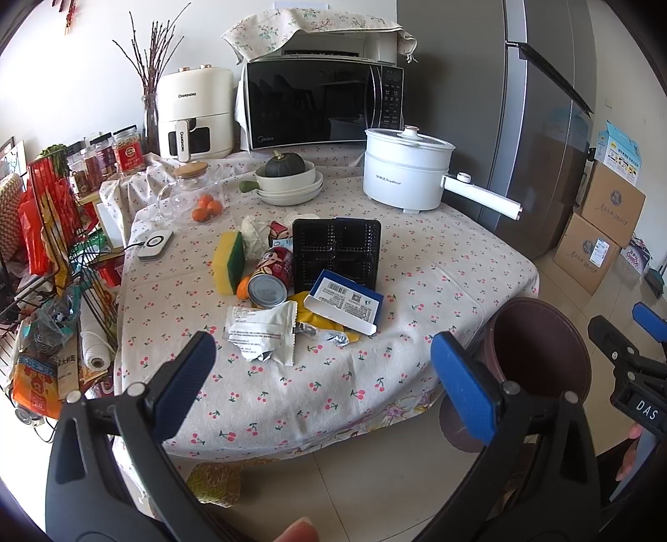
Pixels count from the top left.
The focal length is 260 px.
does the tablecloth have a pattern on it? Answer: Yes, it has a small red print on a white background.
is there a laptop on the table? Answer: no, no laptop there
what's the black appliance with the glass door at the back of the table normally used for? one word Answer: heating
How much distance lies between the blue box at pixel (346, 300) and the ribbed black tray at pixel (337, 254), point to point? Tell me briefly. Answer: ~0.069m
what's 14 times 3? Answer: it's 42
